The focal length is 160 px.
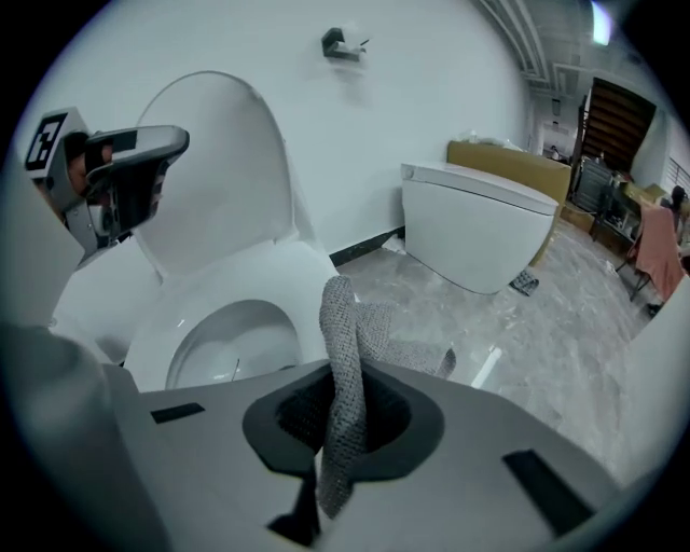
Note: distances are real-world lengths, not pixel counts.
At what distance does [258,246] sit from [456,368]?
25.51 inches

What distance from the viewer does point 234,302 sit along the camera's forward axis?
22.7cm

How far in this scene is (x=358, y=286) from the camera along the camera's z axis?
787 millimetres

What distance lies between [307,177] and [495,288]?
38.89 inches

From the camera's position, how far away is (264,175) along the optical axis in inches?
10.48

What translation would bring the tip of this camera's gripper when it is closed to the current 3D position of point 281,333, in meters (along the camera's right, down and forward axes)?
(-0.148, 0.075, 0.240)

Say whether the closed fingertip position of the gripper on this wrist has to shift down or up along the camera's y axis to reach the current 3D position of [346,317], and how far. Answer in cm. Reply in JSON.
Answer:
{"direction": "up", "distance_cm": 2.9}

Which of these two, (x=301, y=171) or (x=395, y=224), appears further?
(x=395, y=224)

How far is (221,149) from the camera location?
0.219 meters

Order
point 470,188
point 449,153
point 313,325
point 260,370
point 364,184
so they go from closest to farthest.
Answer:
point 313,325
point 260,370
point 470,188
point 364,184
point 449,153

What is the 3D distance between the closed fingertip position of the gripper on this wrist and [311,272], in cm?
12.0

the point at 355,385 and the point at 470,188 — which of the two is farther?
the point at 470,188

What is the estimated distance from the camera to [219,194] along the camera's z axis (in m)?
0.246

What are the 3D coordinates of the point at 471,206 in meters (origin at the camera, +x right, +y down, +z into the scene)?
(0.450, -0.264, 0.490)

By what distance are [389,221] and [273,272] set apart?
917 mm

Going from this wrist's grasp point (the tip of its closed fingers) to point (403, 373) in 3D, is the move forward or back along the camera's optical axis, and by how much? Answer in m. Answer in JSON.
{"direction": "back", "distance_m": 0.027}

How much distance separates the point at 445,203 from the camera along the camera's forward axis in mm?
585

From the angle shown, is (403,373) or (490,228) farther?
(490,228)

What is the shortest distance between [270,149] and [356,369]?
378 millimetres

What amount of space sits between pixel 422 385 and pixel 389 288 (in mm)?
707

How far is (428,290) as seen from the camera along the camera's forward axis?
71.7 cm

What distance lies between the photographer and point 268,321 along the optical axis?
32.3 centimetres

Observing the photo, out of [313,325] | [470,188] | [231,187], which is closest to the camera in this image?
[313,325]

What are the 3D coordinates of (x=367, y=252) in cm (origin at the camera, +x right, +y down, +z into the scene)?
(10.9, -15.6, 100.5)

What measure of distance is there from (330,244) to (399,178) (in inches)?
22.61

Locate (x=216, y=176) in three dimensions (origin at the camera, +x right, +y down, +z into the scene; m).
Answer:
(-0.259, -0.197, 0.233)

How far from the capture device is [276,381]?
71mm
